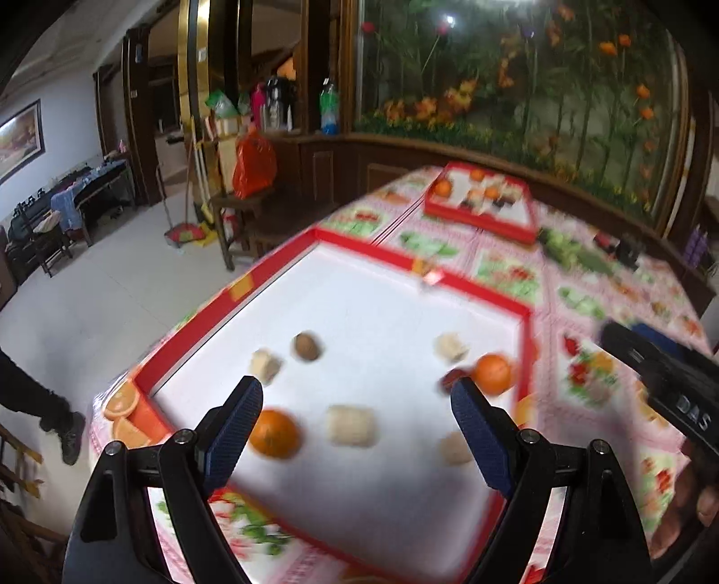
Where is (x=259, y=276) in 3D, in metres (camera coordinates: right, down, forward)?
(-0.095, -0.027, 0.262)

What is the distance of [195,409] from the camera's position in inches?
6.81

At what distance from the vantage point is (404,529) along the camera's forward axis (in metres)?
0.123

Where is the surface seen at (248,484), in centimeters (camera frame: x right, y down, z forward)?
(-6.8, 11.4, 13.9)

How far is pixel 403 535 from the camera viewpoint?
12.0 centimetres

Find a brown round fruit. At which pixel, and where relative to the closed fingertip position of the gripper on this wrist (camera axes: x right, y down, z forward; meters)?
[307,346], offset (-0.036, -0.004, 0.071)

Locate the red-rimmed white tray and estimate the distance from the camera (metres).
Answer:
(476, 287), 0.269 metres

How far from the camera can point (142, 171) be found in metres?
2.283

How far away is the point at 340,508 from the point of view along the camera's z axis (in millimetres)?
133

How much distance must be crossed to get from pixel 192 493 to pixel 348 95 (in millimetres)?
1530

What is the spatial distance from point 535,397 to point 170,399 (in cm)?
30.6

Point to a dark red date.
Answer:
(449, 381)

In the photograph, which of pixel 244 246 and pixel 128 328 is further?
pixel 244 246

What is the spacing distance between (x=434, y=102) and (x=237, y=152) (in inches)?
38.71

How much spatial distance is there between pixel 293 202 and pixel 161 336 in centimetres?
98.3

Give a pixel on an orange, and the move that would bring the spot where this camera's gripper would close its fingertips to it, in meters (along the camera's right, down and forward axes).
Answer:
(274, 433), offset (-0.048, 0.041, 0.015)

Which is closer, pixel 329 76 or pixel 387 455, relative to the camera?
pixel 387 455

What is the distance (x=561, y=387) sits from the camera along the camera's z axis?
200mm

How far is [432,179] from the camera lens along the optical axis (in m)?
0.600

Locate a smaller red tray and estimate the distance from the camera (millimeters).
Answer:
(481, 224), 406 millimeters

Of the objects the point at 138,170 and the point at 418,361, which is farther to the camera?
the point at 138,170

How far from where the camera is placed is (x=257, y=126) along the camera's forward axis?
4.687 ft
